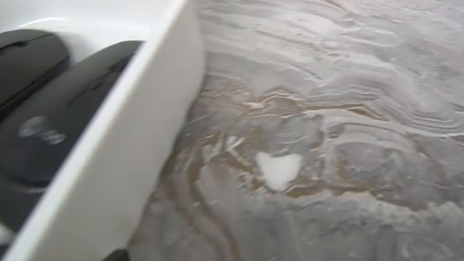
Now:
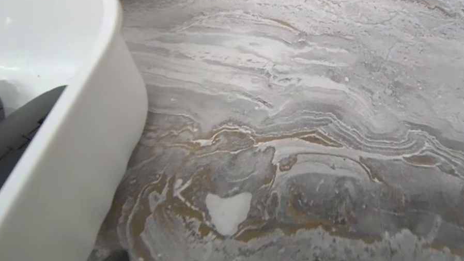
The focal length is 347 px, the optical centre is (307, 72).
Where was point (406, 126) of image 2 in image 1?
[453, 108]
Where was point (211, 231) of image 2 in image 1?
[262, 186]
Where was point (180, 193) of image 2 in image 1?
[233, 148]
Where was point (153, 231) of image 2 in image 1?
[208, 180]
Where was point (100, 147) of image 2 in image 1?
[172, 92]
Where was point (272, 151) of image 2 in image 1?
[320, 118]
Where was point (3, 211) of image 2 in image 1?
[109, 124]
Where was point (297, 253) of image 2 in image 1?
[345, 213]
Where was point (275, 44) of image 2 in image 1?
[324, 21]
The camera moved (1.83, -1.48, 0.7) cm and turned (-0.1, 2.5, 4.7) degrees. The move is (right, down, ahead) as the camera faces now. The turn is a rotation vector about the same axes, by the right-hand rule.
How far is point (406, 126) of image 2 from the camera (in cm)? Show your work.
Match in image 1: (453, 108)
Lens distortion: small
Corrected for the turn = (453, 108) rotated by (0.1, -2.5, -4.7) degrees = (438, 96)
Shift in x = 438 − 406 = 32 px
Pixels from centre = 438 − 307 = 131 px
Depth = (focal length × move right − pixels from centre × move ahead) ÷ shift = (347 × 1.83 − 131 × 0.7) ÷ 32 = (635.01 − 91.7) ÷ 32 = 543.31 ÷ 32 = 17.0 cm
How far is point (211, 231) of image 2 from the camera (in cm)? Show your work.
Match in image 1: (262, 186)
Lens distortion: small, but non-square pixels can throw off triangulation
Depth ≈ 15.1 cm
